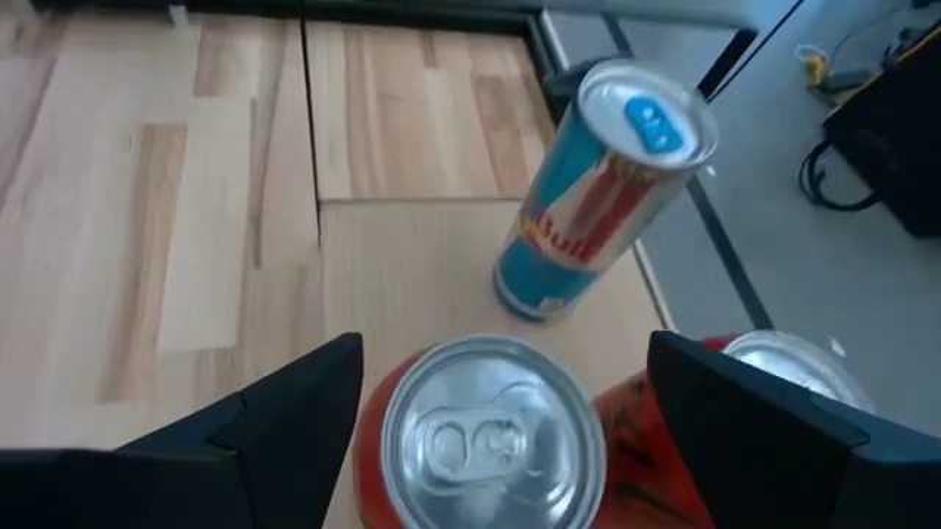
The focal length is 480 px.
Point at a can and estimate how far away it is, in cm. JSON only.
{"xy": [488, 445], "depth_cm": 10.9}
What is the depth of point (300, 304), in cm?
29.3
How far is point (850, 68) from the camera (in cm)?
237.1
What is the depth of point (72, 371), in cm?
24.9
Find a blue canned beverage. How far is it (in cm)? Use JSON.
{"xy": [638, 132], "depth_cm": 16.4}
